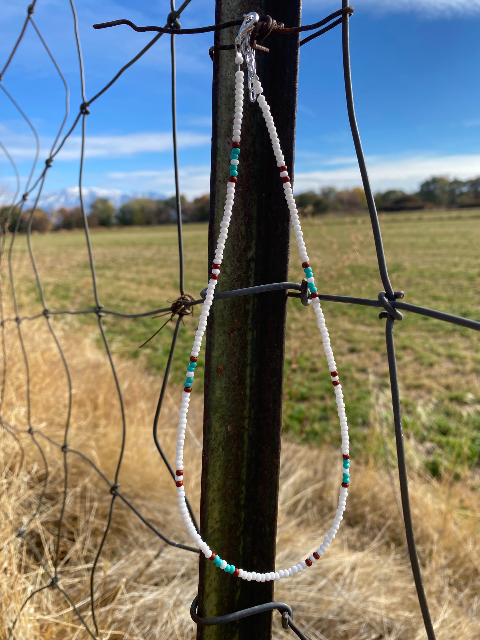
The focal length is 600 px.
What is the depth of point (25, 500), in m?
0.239
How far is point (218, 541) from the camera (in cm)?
21.0
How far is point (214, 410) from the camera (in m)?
0.209
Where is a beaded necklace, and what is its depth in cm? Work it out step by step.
Location: (209, 300)
Opposite edges: (251, 16), (263, 580)
Size in pixels = sqrt((263 - 251)^2 + (580 - 16)^2) = 564 px
Physical size ≈ 19.4 cm
Distance = focal length * physical size / size in pixels = 600 * 19.4 / 564 = 20.6 cm
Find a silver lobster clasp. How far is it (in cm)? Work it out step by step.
Location: (247, 49)
Opposite edges: (245, 13), (251, 102)
Size in pixels = sqrt((251 - 245)^2 + (102 - 13)^2) = 89 px
Physical size ≈ 3.0 cm
Distance = focal length * physical size / size in pixels = 600 * 3.0 / 89 = 20.2 cm
